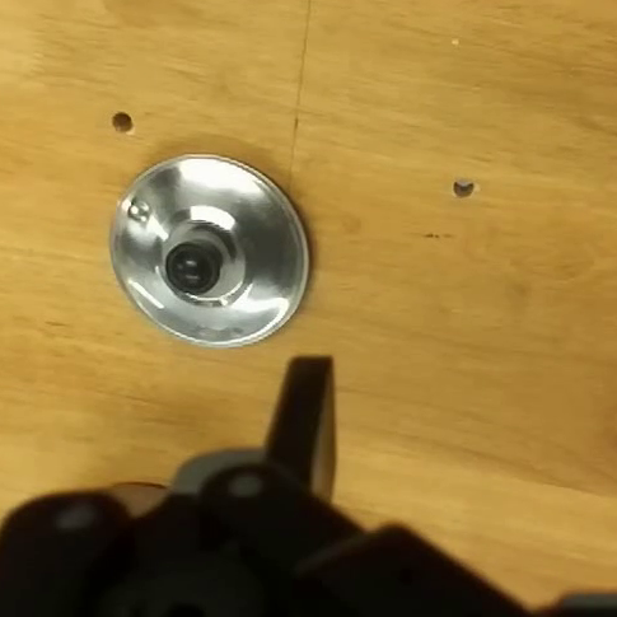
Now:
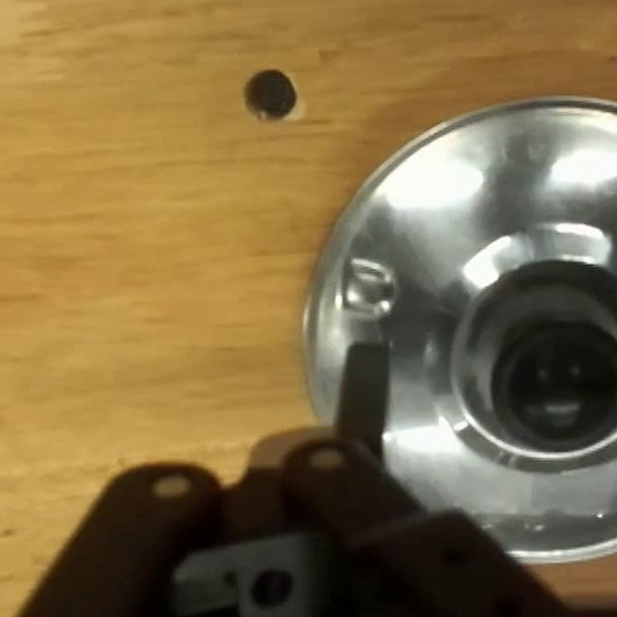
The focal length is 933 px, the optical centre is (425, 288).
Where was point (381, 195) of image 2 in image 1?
[155, 175]
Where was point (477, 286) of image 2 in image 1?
[180, 222]
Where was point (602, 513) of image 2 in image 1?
[216, 328]
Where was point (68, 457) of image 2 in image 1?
[9, 241]
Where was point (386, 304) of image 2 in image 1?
[143, 218]
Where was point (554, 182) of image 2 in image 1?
[219, 192]
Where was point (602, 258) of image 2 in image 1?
[229, 227]
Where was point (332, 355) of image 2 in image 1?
[120, 231]
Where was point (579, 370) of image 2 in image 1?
[202, 265]
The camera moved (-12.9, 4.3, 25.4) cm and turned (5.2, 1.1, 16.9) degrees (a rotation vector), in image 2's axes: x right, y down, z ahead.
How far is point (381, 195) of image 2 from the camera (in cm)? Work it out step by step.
Same point in image 1: (155, 175)
Lens distortion: small
Without the rotation = (155, 175) rotated by (-5.2, -1.1, -16.9) degrees = (128, 345)
Parallax in x = 128 - 381 = -253 px
Pixels from centre = 128 - 425 = -297 px
Depth = (focal length × move right - pixels from centre × move ahead) / parallax = (933 × (-12.9) - (-297) × 25.4) / (-253) = (-12035.7 - (-7543.8)) / (-253) = -4491.9 / (-253) = 17.8 cm
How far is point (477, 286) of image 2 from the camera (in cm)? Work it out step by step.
Same point in image 1: (180, 222)
Lens distortion: small
Without the rotation = (180, 222) rotated by (-5.2, -1.1, -16.9) degrees = (164, 383)
Parallax in x = 164 - 477 = -313 px
Pixels from centre = 164 - 425 = -261 px
Depth = (focal length × move right - pixels from centre × move ahead) / parallax = (933 × (-12.9) - (-261) × 25.4) / (-313) = (-12035.7 - (-6629.4)) / (-313) = -5406.3 / (-313) = 17.3 cm
